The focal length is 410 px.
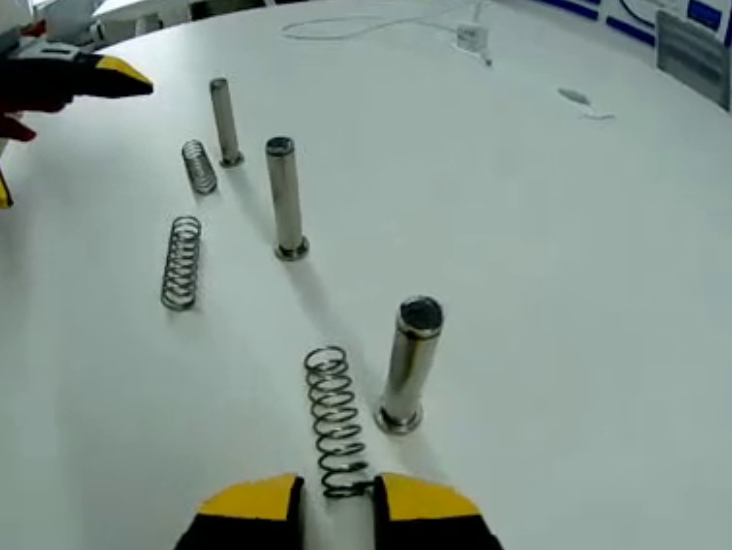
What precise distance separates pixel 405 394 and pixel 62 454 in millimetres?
133

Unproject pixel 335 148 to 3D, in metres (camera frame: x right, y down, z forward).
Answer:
(-0.020, -0.086, 0.267)

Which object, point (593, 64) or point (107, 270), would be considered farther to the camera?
point (593, 64)

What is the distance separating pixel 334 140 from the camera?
0.275 metres

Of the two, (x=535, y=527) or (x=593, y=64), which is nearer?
(x=535, y=527)

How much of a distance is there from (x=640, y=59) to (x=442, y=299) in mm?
2238

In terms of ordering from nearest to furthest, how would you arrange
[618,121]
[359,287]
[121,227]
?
1. [359,287]
2. [121,227]
3. [618,121]

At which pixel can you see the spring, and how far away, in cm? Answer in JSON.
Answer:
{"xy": [335, 415], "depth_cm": 13.8}

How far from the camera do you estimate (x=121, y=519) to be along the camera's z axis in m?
0.102

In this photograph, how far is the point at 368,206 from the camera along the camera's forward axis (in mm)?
222

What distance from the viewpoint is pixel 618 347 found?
16.0 cm

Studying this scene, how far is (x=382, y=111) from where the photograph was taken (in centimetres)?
31.3

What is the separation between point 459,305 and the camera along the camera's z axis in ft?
0.574

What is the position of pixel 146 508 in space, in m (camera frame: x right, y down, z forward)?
(-0.073, 0.079, 0.107)

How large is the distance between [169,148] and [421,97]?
0.714 ft

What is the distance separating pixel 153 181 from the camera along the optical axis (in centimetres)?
24.0

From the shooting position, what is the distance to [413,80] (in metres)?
0.374

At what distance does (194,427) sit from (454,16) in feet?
2.761
